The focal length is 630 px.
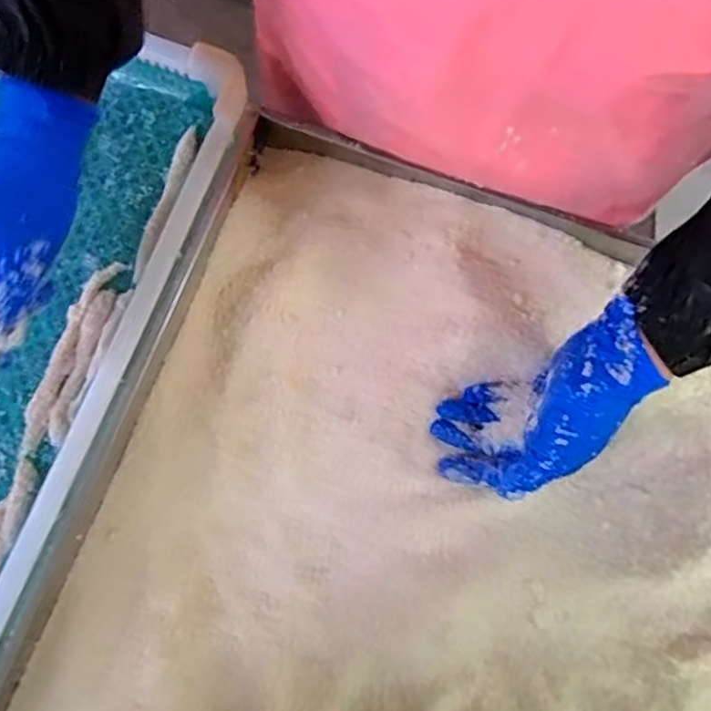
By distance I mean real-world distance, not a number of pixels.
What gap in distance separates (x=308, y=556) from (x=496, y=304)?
0.801 ft

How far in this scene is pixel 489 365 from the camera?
18.95 inches

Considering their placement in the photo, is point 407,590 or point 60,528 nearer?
point 60,528

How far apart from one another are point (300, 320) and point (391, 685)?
0.899 ft

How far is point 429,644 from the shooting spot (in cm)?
47.5

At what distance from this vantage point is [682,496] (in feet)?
1.59

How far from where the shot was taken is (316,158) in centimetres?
51.1

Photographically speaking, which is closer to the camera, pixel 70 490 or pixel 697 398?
pixel 70 490

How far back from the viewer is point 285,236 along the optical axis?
1.619ft

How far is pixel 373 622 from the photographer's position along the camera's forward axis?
489 mm

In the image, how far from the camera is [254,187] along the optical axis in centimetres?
49.9

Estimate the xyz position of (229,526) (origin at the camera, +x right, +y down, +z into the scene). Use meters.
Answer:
(-0.099, 0.132, 0.495)

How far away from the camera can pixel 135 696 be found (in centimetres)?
45.1

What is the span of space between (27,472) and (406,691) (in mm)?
310

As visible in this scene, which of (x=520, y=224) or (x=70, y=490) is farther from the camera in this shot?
(x=520, y=224)

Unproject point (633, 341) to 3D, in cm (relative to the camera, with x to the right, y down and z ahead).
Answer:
(16.8, -1.0, 39.8)

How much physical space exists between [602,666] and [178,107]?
1.722 feet

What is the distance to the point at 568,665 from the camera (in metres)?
0.48

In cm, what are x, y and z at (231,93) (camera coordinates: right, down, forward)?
(-8.9, -18.8, 43.0)

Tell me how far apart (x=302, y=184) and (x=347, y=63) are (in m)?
0.16

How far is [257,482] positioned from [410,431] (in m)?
0.13
